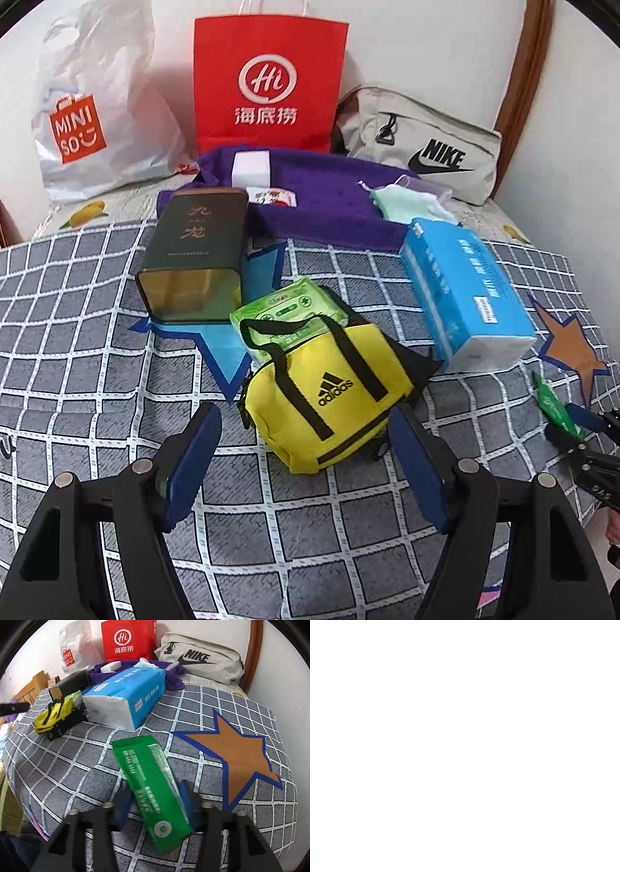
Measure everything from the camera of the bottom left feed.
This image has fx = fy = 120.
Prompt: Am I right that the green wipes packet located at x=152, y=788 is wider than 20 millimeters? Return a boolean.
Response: True

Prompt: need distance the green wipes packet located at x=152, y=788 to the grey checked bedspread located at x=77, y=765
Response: About 106 millimeters.

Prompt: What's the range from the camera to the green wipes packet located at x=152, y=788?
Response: Close to 107 millimeters.

